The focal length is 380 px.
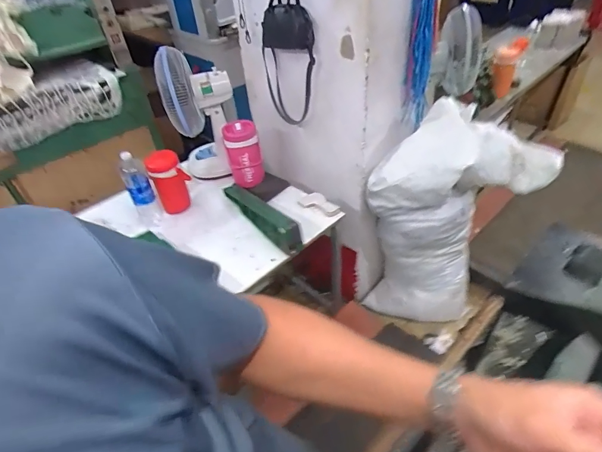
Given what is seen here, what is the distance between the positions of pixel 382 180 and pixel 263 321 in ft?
3.552

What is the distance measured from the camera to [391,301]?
1982 millimetres

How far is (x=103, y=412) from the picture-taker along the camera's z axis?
18.5 cm

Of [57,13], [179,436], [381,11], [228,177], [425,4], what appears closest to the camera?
[179,436]

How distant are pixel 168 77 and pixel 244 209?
634 mm

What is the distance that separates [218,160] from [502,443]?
162.5 cm

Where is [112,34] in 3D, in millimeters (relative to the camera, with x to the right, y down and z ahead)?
(-1117, -1135, 2255)

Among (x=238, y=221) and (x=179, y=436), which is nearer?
(x=179, y=436)

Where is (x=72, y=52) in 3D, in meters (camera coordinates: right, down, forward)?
(-1.263, -0.963, 2.110)

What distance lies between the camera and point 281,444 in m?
0.553

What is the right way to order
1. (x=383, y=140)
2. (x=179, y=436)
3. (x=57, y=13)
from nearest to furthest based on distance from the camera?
(x=179, y=436) < (x=383, y=140) < (x=57, y=13)

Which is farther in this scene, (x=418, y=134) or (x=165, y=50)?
(x=165, y=50)

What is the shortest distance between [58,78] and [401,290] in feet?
6.961

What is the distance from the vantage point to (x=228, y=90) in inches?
61.11

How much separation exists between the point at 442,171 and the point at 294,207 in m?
0.553

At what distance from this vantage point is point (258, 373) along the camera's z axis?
1.281 feet

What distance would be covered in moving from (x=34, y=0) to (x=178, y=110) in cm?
128.2

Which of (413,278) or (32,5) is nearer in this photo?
(413,278)

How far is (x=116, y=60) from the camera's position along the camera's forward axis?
2253mm

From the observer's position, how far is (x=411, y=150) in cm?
129.5

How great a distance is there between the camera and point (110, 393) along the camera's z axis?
0.188 metres

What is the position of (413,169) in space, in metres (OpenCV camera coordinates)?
(0.380, -0.192, 1.286)

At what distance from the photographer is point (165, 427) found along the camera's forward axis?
21.4cm
